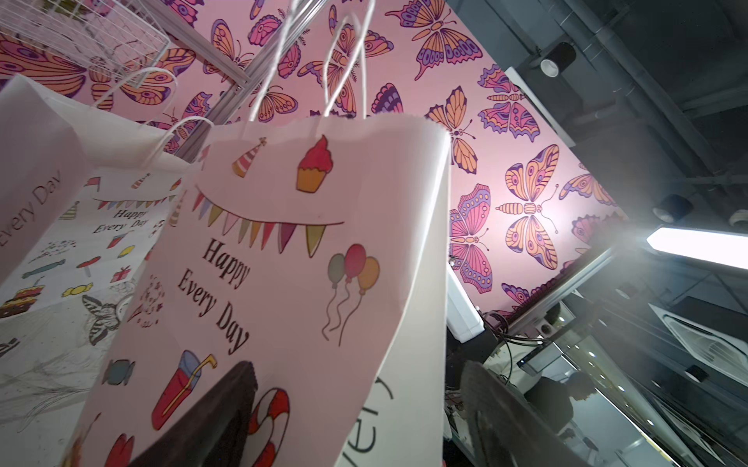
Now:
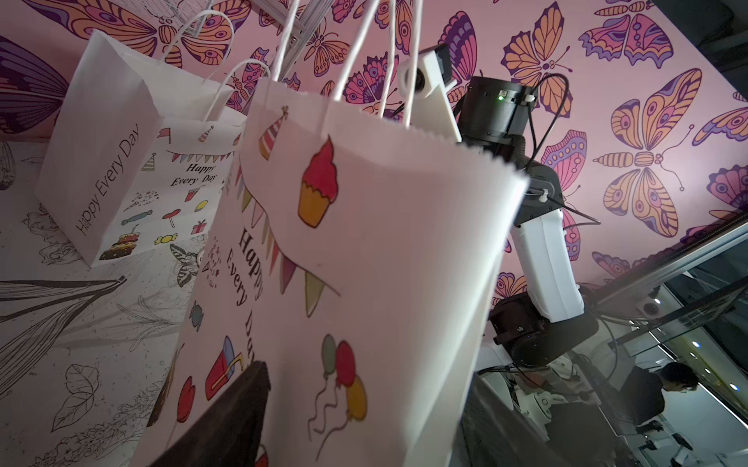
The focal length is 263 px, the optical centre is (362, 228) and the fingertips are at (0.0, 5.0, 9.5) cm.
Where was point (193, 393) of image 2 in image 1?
[131, 443]
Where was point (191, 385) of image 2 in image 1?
[126, 439]
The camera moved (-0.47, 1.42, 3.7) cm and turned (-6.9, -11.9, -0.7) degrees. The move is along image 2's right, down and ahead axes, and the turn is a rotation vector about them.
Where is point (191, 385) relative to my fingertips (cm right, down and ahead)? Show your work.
In image 1: (126, 439)
Lens distortion: small
Without the rotation = (126, 439) rotated by (6.9, 11.9, 0.7) degrees = (221, 366)
Parallax in x = 221 - 191 = 30 px
Pixels from centre = 221 - 362 = -141 px
Depth = (focal length * move right - pixels from centre * move ahead) / parallax = (263 * (-0.47) - (-141) * 3.7) / 30 = (-123.61 - (-521.7)) / 30 = 398.09 / 30 = 13.3 cm
Right of the camera: about -8.6 cm
Down from the camera: about 7.4 cm
Offset = (right, down, depth) - fingertips = (-8.6, 7.4, 13.3) - (0.0, 5.0, 9.5) = (-8.6, 2.4, 3.8) cm
Between the fingers? no
